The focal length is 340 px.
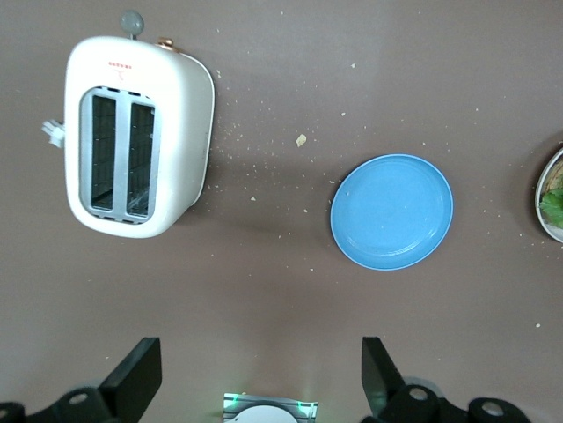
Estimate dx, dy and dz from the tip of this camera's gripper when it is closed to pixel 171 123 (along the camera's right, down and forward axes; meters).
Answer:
(-0.111, -0.160, 0.200)

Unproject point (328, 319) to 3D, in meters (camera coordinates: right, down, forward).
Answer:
(0.083, 0.195, 0.637)

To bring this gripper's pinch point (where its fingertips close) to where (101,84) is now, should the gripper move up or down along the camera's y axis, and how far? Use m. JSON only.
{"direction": "up", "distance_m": 0.198}

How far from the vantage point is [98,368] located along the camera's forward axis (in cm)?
67.2

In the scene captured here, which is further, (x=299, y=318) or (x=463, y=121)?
(x=299, y=318)

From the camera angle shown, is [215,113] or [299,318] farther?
[299,318]

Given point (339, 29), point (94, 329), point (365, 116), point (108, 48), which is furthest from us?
point (94, 329)

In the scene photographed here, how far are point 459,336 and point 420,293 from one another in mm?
130

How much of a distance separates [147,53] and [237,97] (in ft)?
0.586

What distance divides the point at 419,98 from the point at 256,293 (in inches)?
16.54

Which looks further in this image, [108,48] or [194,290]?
[194,290]

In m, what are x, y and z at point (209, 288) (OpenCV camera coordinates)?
(-0.135, 0.132, 0.615)

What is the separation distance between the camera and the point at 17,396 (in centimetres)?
69.3

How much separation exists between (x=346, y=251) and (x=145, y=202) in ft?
1.054

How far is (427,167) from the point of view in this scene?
0.529 meters

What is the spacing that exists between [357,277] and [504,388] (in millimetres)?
412

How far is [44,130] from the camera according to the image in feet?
1.664

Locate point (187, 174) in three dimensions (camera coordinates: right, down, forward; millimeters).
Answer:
(-121, -50, 426)

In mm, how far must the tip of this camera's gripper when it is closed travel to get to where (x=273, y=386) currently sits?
598

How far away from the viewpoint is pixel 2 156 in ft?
1.756

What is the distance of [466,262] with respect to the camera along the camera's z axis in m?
0.601

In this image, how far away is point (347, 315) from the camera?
635 mm

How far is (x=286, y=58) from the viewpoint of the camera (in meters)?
0.493

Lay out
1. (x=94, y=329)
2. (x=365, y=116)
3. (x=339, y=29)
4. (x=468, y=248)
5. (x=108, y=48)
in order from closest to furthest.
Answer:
(x=108, y=48) < (x=339, y=29) < (x=365, y=116) < (x=468, y=248) < (x=94, y=329)

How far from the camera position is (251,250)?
591 mm

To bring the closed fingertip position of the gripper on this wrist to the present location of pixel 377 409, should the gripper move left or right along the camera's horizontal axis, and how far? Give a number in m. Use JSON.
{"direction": "right", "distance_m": 0.042}

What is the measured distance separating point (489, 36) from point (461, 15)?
5.2cm
